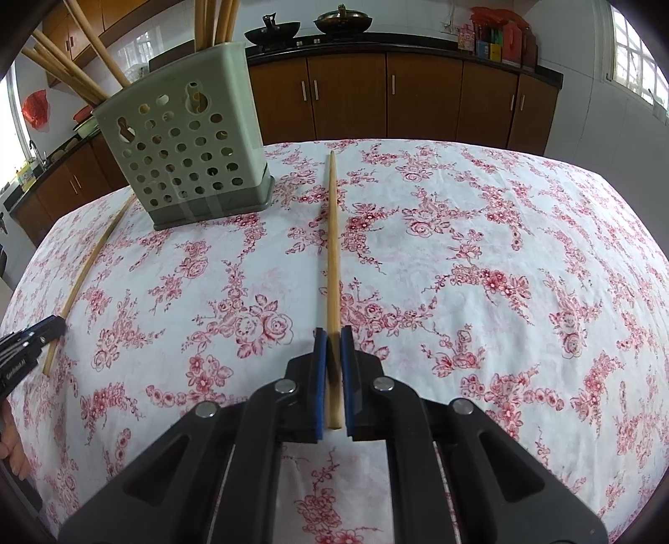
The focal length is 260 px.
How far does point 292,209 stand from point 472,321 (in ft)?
0.52

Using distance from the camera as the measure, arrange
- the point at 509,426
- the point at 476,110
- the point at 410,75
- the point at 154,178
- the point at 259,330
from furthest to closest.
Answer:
the point at 476,110, the point at 410,75, the point at 154,178, the point at 259,330, the point at 509,426

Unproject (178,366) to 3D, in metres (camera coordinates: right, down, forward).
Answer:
(-0.091, 0.055, 0.123)

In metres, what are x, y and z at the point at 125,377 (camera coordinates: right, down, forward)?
(-0.136, 0.068, 0.116)

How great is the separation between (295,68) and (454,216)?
1205mm

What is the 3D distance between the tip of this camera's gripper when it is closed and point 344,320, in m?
0.01

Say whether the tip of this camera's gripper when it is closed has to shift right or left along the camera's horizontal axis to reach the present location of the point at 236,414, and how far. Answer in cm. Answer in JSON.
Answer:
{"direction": "left", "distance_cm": 3.2}

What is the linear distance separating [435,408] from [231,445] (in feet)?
0.22

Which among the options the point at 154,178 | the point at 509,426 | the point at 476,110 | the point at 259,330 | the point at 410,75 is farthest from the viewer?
the point at 476,110

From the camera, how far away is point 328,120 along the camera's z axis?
3.770 ft

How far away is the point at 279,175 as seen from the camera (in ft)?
0.82

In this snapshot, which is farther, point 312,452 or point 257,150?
point 257,150

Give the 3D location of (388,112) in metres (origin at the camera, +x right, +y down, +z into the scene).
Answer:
(0.284, -0.823, 1.115)

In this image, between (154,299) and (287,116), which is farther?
(287,116)

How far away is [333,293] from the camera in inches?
5.73

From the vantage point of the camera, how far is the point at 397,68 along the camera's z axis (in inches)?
36.19

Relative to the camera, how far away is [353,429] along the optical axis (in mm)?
65

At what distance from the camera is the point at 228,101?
0.13 m

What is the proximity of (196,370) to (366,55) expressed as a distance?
1332mm

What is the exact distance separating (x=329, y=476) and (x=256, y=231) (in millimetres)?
172

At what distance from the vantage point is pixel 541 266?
0.15m

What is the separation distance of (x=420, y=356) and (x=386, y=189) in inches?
6.00

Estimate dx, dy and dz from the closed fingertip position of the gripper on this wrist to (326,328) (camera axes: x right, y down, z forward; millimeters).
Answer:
(-5, -7, 6)

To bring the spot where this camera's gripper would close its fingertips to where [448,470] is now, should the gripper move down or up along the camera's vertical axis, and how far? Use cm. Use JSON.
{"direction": "down", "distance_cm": 2.1}

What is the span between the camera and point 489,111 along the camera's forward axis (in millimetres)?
1032

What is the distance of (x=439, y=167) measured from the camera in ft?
0.80

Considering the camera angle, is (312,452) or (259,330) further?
(259,330)
